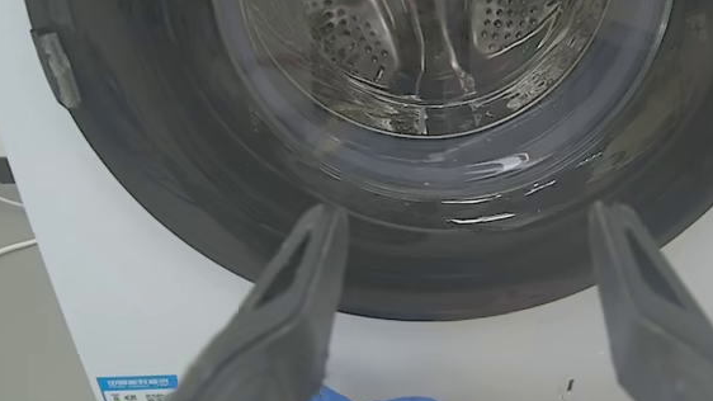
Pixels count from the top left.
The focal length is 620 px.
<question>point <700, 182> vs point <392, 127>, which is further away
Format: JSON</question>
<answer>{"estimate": "point <392, 127>"}</answer>
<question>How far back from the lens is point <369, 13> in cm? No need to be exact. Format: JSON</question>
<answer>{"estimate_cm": 46}</answer>
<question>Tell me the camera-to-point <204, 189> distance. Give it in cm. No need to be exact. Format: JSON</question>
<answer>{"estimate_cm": 46}</answer>
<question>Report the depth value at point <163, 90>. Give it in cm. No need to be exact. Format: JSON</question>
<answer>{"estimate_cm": 43}</answer>
